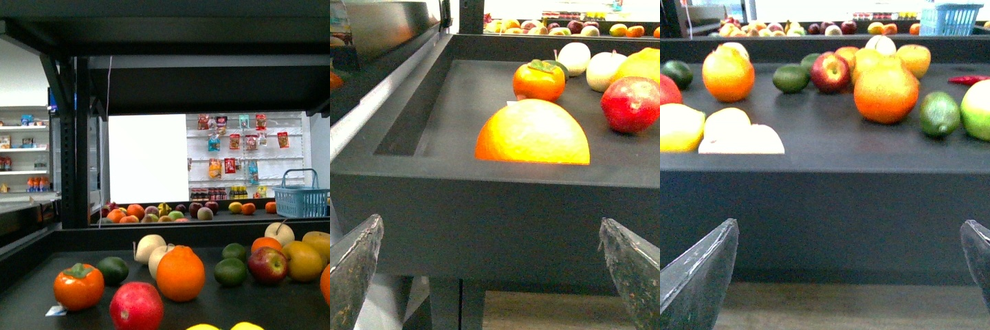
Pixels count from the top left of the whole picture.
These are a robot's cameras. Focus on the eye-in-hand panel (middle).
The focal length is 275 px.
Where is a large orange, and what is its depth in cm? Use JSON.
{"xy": [532, 132], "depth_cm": 19.6}
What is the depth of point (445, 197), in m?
0.165
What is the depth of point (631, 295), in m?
0.084
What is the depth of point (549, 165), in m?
0.173
